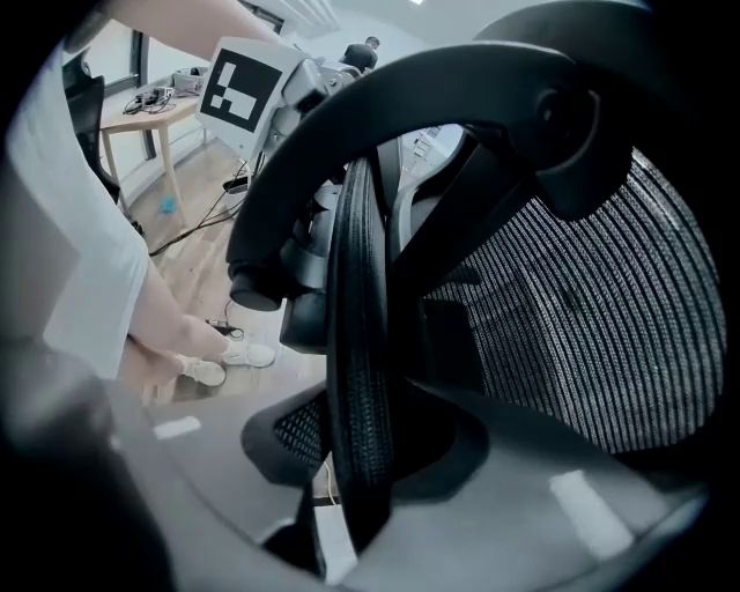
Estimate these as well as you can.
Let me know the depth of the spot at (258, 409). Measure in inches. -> 24
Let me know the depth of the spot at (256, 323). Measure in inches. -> 31
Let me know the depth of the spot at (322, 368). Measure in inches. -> 33
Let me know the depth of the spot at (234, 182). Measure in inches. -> 35
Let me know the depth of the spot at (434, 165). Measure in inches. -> 92
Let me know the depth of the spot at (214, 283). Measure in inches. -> 30
